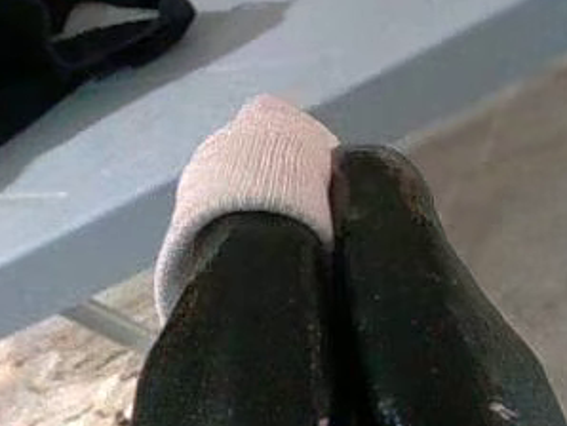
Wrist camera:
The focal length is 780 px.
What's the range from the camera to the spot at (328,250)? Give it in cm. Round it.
7 cm

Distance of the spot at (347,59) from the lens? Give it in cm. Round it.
41 cm

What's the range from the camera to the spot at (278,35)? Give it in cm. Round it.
47 cm

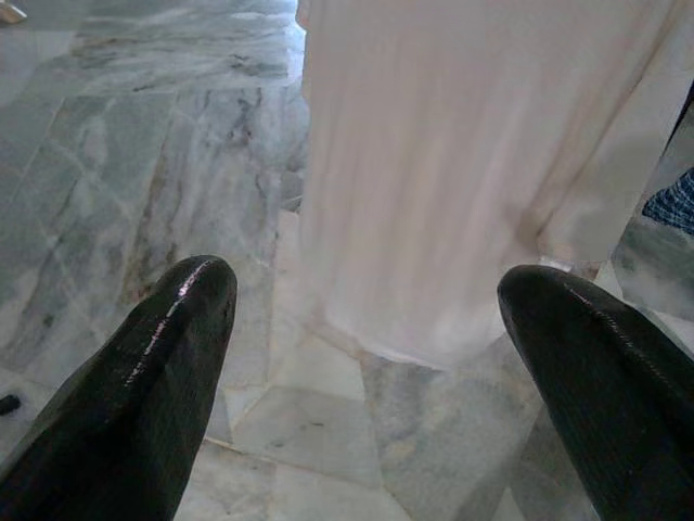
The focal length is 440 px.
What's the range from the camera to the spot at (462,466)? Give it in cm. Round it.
72 cm

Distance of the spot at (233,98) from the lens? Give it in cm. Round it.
116 cm

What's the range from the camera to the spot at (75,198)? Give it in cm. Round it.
96 cm

